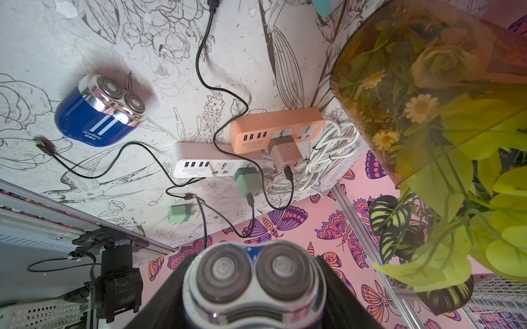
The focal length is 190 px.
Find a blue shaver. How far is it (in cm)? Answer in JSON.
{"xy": [97, 114], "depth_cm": 16.9}
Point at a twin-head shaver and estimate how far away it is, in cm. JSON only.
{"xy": [252, 273], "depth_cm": 6.7}
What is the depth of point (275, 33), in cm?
20.0
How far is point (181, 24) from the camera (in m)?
0.165
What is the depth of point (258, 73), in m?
0.232
